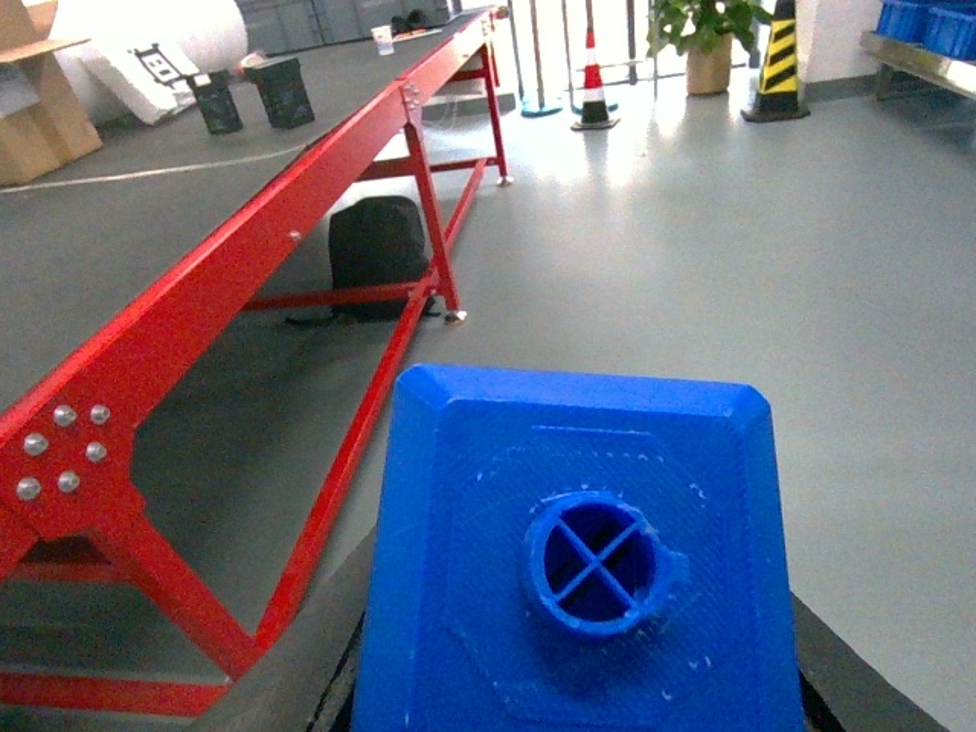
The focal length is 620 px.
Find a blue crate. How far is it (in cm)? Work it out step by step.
Location: (581, 560)
Edge pixels: (375, 549), (784, 549)
Span in pixels = 784 − 375 = 409 px
Actual span ≈ 4.4 cm
Distance = focal length × actual span / span in pixels = 620 × 4.4 / 409 = 6.7 cm
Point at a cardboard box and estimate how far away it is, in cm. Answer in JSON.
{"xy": [46, 125], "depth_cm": 140.1}
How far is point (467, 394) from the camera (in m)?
0.066
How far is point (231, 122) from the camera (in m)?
1.440
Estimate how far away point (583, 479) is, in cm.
6.6
